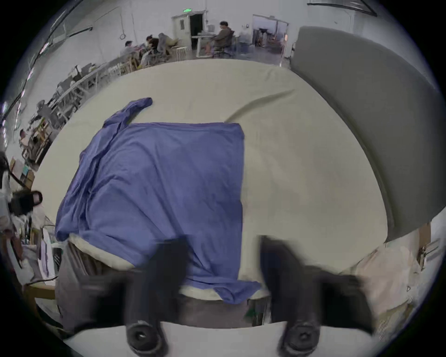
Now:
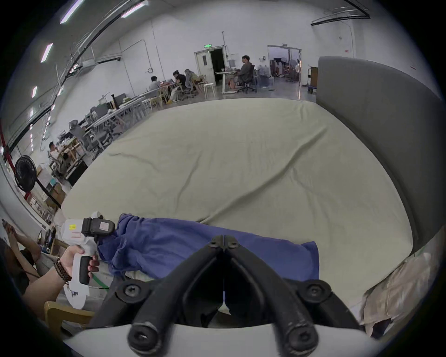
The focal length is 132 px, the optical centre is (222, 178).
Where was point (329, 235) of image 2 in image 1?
[273, 196]
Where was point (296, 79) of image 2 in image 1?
[279, 50]
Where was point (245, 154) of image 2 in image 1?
[189, 106]
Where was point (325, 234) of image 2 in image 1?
[267, 193]
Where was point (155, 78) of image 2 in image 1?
[128, 43]
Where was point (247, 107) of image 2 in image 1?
[210, 66]
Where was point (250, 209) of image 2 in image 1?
[177, 161]
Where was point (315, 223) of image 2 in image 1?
[255, 179]
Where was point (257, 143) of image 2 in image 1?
[206, 96]
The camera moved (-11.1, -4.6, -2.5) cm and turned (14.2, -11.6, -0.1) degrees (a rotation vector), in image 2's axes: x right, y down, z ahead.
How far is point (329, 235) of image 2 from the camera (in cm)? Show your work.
Match in image 1: (273, 196)
Lens distortion: too large to triangulate
Depth by eye: about 23.1 cm
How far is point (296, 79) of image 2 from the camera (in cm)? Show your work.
Match in image 1: (279, 50)
Lens distortion: too large to triangulate
Depth by eye: about 477.9 cm
